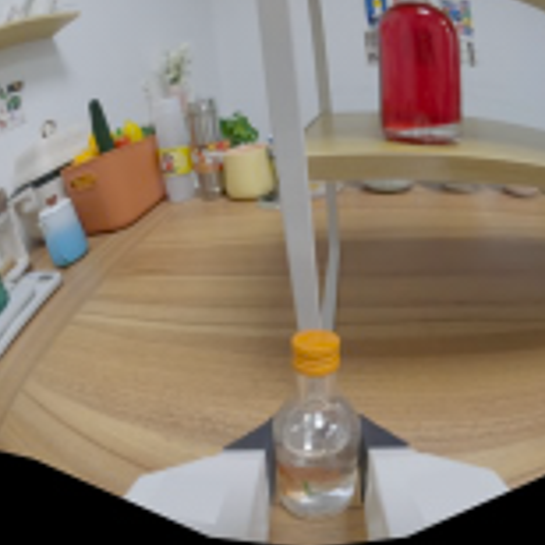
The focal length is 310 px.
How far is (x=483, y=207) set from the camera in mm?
411

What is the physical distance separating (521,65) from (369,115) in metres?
2.10

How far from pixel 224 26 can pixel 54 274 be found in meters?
1.89

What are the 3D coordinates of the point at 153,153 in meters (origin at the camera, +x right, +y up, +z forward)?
(-0.247, 0.239, 0.567)

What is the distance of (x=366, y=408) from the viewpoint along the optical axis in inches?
7.27

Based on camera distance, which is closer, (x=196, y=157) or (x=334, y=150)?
(x=334, y=150)

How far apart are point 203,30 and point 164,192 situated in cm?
148.3

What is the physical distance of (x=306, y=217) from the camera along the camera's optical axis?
0.397 ft

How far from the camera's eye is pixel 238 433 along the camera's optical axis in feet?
0.61

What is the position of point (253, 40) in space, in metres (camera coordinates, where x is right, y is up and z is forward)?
(-0.169, 1.432, 1.514)

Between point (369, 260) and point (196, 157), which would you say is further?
point (196, 157)

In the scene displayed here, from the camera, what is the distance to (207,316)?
0.961ft

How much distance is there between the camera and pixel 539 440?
0.12 meters

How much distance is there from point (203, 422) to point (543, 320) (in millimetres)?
303

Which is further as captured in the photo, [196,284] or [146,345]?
[196,284]

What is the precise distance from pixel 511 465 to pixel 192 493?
182mm

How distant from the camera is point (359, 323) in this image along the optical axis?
0.831 feet

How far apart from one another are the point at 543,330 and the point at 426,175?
0.22 m

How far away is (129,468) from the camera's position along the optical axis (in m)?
0.16

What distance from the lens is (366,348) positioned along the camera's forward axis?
0.23 m

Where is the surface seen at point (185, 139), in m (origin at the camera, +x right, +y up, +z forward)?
(-0.176, 0.258, 0.552)

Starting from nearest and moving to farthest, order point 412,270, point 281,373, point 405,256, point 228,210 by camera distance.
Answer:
point 281,373 < point 412,270 < point 405,256 < point 228,210

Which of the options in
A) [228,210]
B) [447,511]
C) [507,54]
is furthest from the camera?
[507,54]
